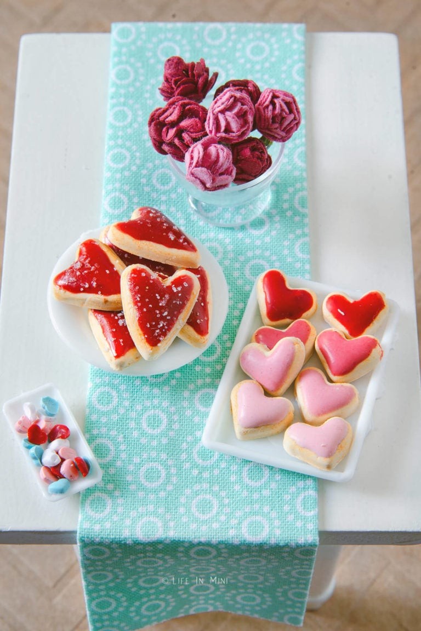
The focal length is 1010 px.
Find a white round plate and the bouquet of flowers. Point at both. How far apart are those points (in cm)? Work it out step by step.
White round plate: at (86, 339), depth ≈ 14.6 cm
Bouquet of flowers: at (220, 125), depth ≈ 14.0 cm
Difference across the image ≈ 3.6 cm
Depth difference = 14.6 - 14.0 = 0.6 cm
Distance = √(difference across the image² + depth difference²) = √(3.6² + 0.6²) = 3.6 cm
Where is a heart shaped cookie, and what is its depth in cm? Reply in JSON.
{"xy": [157, 307], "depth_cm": 14.1}
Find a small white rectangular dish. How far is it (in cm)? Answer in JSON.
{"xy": [274, 445], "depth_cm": 14.6}
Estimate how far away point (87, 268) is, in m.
0.145
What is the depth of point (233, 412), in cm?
14.6
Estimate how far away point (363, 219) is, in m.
0.164
